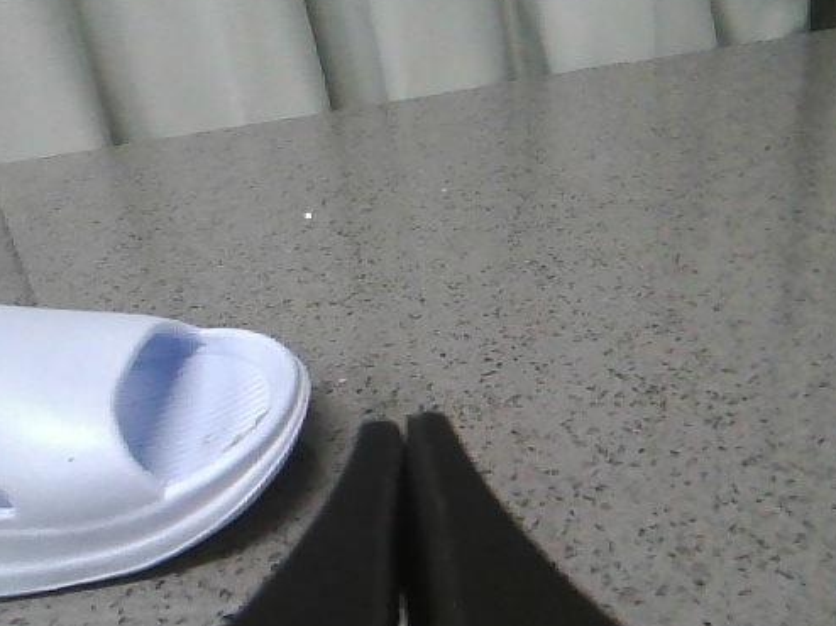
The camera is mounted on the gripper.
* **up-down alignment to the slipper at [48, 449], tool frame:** down by 0.052 m
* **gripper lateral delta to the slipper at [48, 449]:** left by 0.092 m
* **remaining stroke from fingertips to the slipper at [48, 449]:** 0.087 m
